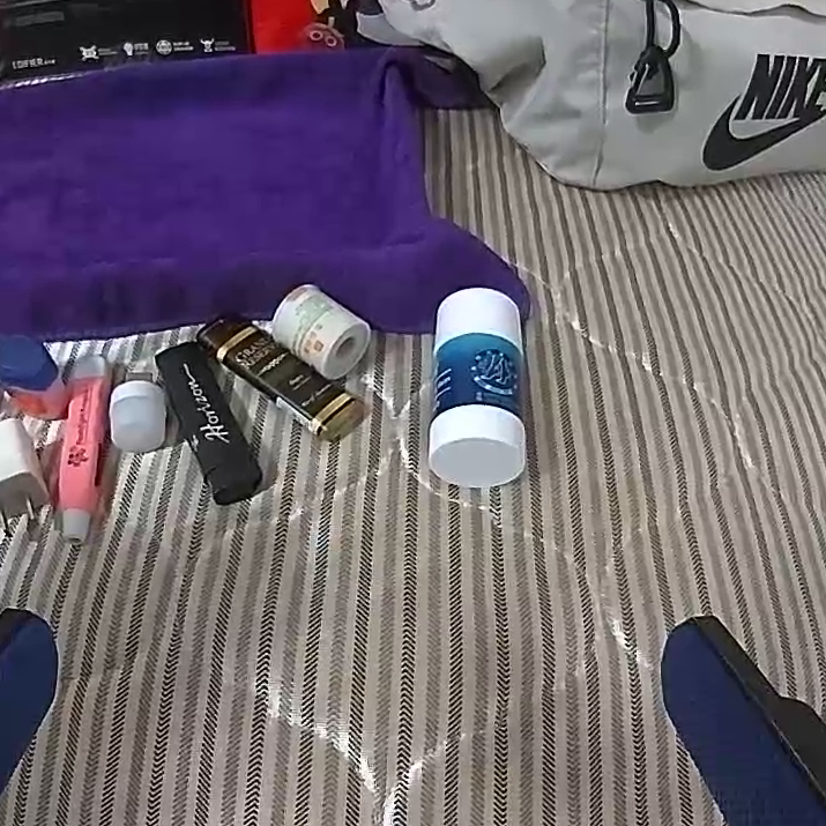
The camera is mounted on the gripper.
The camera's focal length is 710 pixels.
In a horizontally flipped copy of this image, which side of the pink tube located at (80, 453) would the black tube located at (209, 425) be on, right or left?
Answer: left
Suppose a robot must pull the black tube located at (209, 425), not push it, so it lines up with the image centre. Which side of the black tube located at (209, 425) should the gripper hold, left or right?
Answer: right
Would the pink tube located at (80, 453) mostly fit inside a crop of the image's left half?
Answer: yes
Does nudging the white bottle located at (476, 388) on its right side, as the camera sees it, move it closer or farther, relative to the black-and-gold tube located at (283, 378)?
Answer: closer
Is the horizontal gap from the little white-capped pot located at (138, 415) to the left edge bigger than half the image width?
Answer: no
